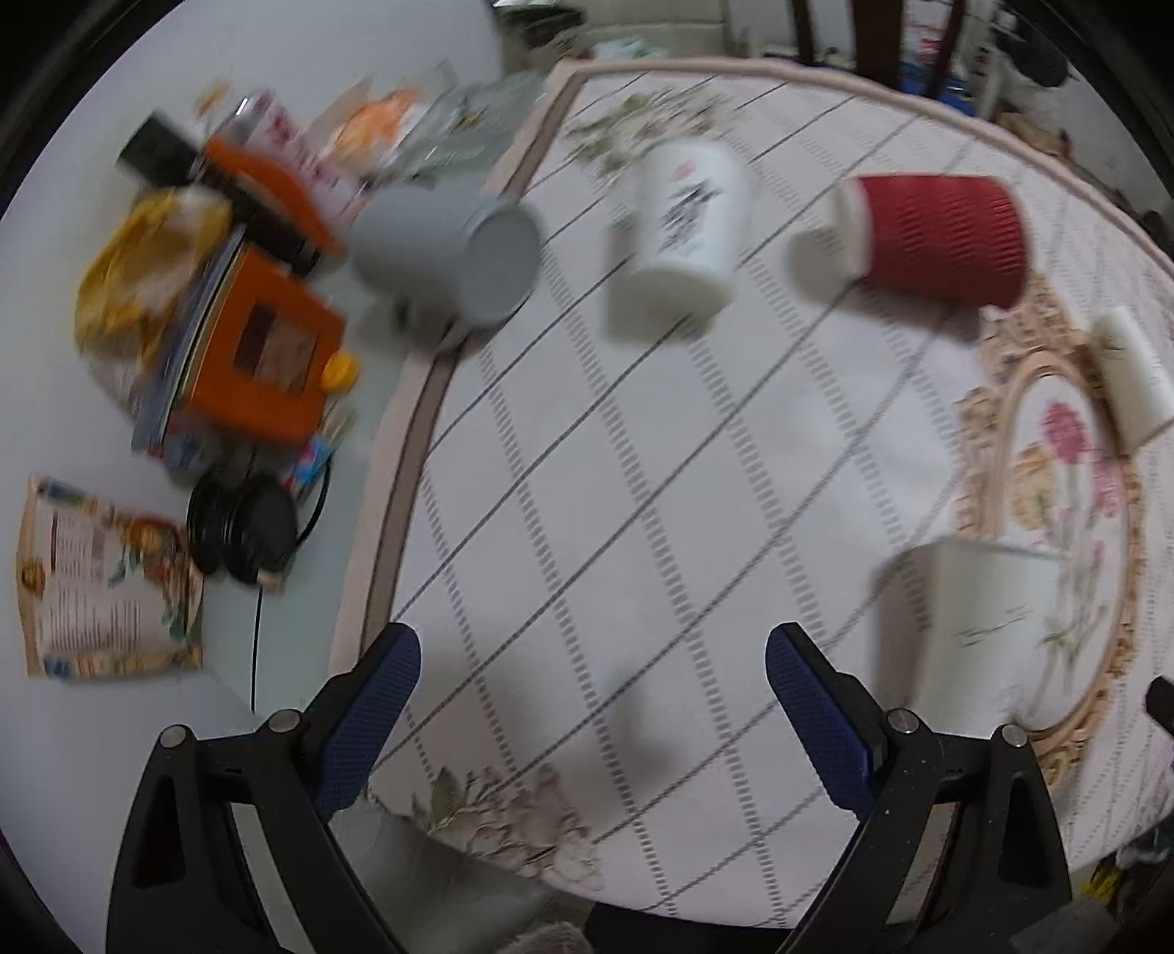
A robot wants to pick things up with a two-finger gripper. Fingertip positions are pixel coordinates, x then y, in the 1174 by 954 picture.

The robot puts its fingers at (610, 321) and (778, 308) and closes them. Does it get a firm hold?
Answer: No

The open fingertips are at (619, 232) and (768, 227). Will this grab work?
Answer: Yes

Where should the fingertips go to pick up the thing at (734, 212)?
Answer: [[619, 225], [767, 233]]

